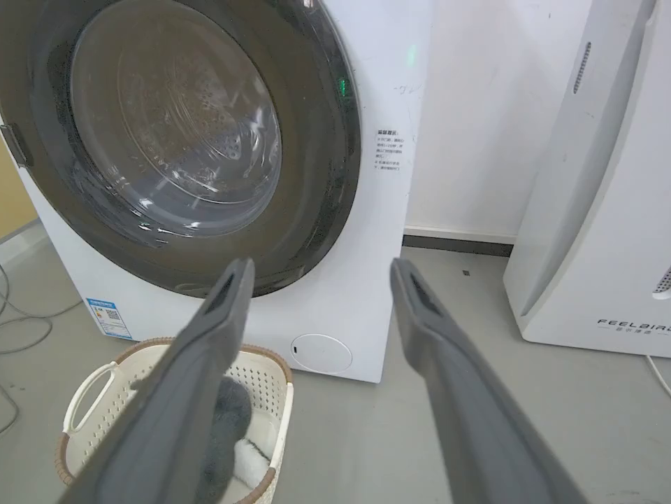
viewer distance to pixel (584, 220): 0.584 meters
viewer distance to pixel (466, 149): 0.877 meters
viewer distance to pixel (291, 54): 0.334 meters
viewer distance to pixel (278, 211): 0.442 meters
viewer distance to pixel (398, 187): 0.420 meters
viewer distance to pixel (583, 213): 0.596 meters
